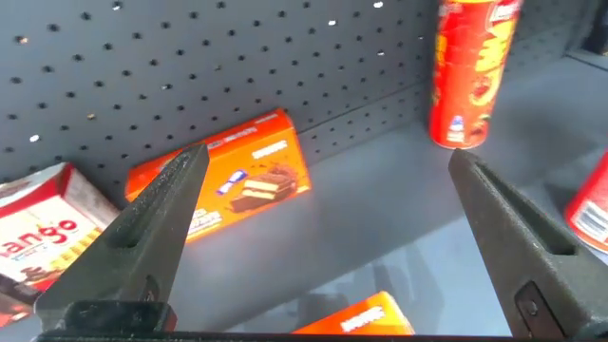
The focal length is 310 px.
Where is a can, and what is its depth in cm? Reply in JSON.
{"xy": [478, 22], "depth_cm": 27.0}
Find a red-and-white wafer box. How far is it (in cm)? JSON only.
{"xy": [58, 213], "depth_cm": 26.4}
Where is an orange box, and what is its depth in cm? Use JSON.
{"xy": [256, 176], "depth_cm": 33.4}
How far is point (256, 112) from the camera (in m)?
0.336
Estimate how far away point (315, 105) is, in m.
0.358
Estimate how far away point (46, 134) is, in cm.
27.1
